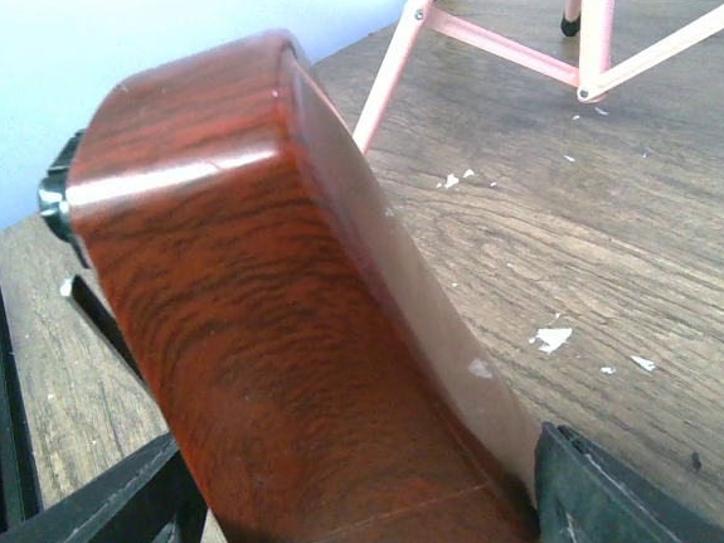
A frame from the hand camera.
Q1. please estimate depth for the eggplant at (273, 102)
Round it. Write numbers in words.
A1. Eggplant not found.

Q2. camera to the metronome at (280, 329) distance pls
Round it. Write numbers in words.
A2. Six centimetres.

